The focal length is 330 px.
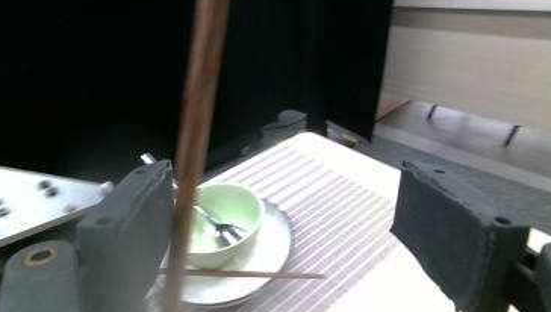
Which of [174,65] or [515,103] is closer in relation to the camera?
[174,65]

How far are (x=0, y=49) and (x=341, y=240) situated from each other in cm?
105.4

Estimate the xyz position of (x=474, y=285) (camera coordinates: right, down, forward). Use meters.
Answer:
(0.042, 0.028, 0.072)

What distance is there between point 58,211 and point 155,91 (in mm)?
1187

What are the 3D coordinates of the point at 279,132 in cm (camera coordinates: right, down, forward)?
(1.9, -13.3, 187.3)

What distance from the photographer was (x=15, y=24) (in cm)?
88.3

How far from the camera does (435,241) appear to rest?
0.085 meters

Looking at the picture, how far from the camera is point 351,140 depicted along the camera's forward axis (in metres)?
1.826

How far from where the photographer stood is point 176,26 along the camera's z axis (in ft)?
3.938

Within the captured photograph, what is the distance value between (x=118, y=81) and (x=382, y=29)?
100.5 centimetres

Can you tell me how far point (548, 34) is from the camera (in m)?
1.198

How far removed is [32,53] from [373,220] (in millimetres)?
1055

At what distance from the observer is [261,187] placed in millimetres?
542

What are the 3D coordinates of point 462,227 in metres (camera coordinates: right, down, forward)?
(0.042, 0.016, 0.075)

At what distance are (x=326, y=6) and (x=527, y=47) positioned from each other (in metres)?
0.772

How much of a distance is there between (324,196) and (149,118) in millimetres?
975

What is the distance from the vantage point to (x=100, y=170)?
1218 millimetres

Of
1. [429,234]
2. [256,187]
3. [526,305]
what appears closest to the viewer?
[526,305]

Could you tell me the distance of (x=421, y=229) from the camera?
90mm

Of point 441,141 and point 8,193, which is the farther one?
point 441,141

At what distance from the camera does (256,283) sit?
360 mm

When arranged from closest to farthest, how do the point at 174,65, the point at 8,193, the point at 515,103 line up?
the point at 8,193 < the point at 174,65 < the point at 515,103

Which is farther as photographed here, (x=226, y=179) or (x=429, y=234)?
(x=226, y=179)
